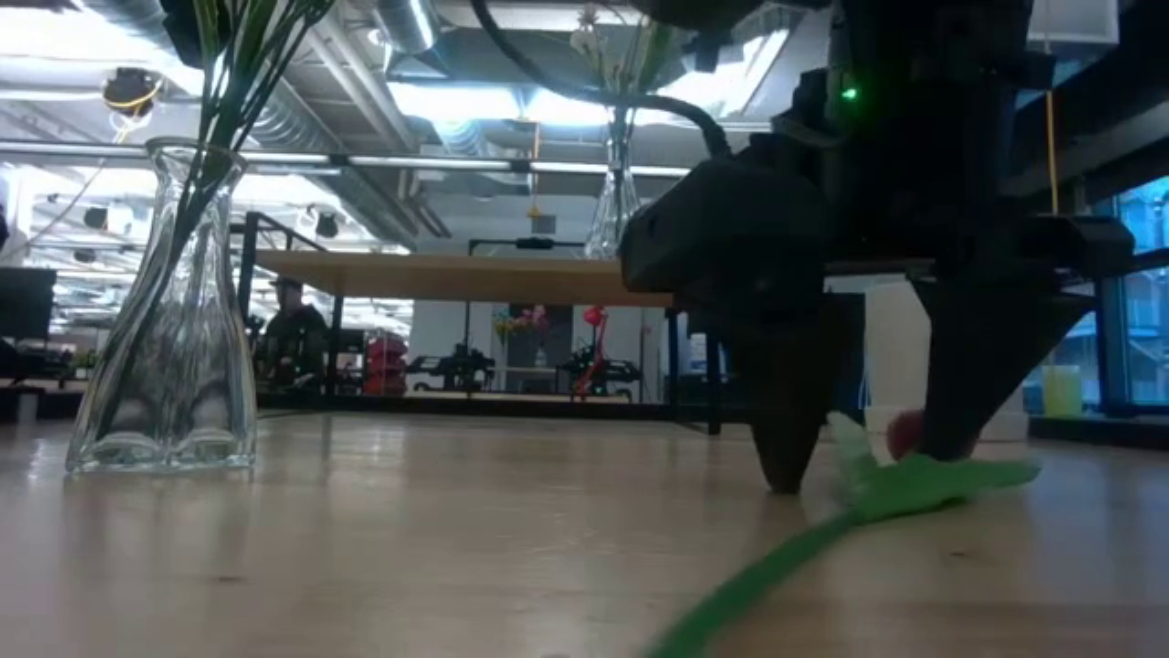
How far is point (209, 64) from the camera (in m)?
0.448
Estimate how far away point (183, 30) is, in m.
0.422
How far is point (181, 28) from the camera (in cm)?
42.1
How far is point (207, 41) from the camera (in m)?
0.458
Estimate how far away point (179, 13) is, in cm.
43.2
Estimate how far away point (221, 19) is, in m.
0.473
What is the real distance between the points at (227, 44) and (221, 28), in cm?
1.9
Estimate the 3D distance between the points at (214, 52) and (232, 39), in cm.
2.1
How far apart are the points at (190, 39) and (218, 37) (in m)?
0.039
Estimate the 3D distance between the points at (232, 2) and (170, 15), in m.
0.053
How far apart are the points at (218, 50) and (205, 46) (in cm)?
1.0
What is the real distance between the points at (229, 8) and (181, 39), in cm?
5.6
